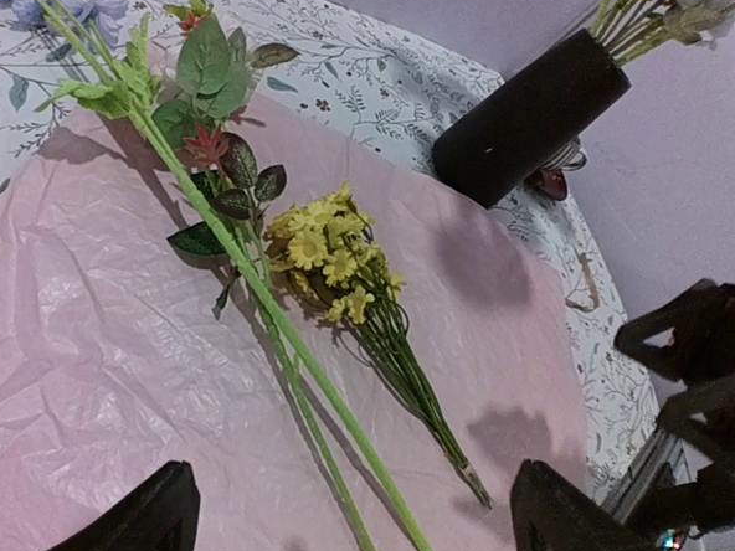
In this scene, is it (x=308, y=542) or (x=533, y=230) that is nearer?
(x=308, y=542)

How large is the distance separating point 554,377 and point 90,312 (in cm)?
40.6

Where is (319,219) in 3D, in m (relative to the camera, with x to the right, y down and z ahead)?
(-0.026, -0.031, 0.231)

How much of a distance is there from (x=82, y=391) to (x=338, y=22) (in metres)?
0.50

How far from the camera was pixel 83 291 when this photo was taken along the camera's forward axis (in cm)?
19.2

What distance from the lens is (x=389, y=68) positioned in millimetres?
490

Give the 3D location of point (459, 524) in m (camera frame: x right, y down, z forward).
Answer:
(0.067, 0.177, 0.261)

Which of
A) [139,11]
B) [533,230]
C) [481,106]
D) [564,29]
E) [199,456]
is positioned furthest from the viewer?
[564,29]

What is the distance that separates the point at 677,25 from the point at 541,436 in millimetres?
367

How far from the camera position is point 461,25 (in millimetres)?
605

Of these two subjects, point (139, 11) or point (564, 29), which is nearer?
point (139, 11)

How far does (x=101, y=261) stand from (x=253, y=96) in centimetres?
20.0

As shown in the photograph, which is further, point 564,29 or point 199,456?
point 564,29

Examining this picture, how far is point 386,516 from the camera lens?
23.5 centimetres

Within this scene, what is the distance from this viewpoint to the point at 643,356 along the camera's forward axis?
20.3 cm

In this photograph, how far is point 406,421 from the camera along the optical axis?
27.6cm

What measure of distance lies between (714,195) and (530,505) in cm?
70.2

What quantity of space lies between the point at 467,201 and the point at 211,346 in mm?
295

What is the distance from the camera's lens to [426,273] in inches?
13.73

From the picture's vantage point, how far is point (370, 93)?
0.44 metres

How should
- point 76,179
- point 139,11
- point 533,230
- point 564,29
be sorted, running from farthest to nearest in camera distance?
point 564,29 > point 533,230 > point 139,11 > point 76,179

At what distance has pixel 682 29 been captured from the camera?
222 millimetres

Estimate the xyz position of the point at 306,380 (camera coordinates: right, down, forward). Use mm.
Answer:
(-37, 63, 248)
